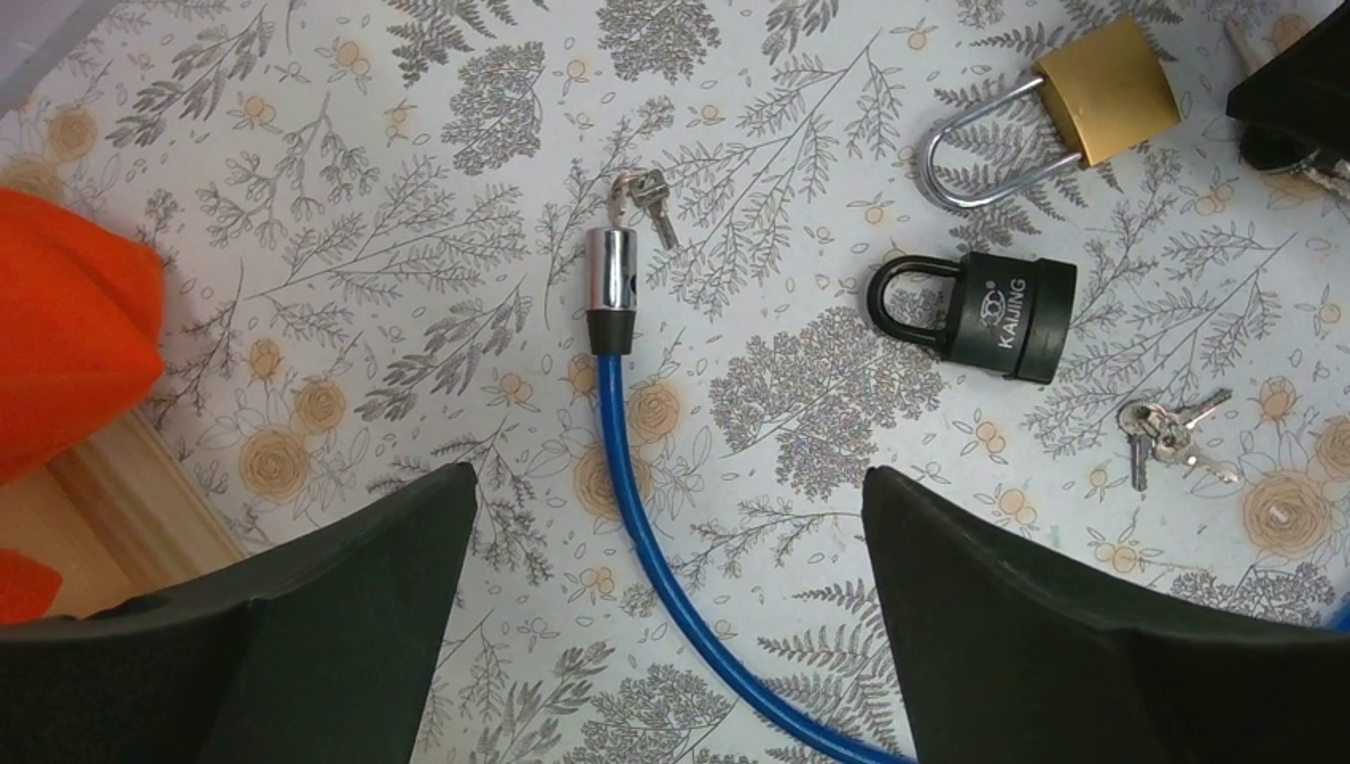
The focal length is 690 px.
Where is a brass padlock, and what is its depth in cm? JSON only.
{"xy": [1099, 80], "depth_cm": 31.3}
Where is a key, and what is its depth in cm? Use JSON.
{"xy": [648, 190], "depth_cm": 34.5}
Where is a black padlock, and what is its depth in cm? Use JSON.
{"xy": [1010, 309], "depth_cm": 30.8}
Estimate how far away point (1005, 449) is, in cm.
33.5
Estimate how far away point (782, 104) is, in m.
0.340
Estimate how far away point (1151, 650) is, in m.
0.060
